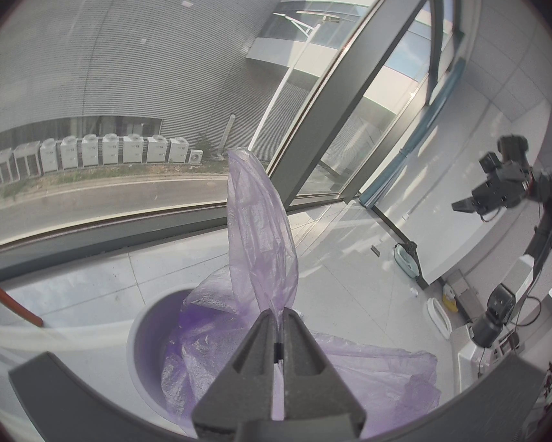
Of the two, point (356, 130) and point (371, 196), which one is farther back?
Point (371, 196)
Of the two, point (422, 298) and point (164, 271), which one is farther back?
Point (422, 298)
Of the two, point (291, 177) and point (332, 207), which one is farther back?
Point (332, 207)
